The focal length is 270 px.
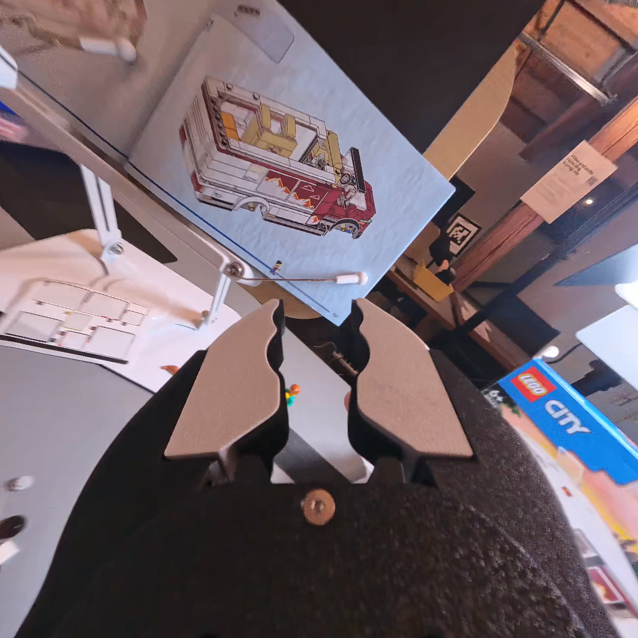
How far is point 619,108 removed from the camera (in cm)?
277.7

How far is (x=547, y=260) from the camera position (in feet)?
3.358

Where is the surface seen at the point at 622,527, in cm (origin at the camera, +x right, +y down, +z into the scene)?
(28.4, 19.5, 25.0)

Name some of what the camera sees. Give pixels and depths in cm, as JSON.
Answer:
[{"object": "brass-coloured screw", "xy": [318, 506], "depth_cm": 5.2}]

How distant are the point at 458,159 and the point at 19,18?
0.935 feet

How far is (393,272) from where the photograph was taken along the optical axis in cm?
140.9

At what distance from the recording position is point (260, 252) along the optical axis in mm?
187

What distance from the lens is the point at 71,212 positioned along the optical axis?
0.345m

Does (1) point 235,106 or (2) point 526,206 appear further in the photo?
(2) point 526,206

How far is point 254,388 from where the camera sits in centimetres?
7.8

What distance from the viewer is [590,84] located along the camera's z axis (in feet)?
9.032

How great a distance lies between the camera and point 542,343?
6.410 feet

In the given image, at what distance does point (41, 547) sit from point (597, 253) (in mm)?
4512

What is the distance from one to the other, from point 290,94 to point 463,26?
4.41 inches

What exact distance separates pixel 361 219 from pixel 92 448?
26.1 centimetres

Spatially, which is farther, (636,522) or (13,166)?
(13,166)

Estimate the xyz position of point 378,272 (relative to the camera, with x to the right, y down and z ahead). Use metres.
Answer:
(0.044, -0.034, 0.199)

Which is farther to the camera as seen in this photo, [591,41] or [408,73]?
[591,41]
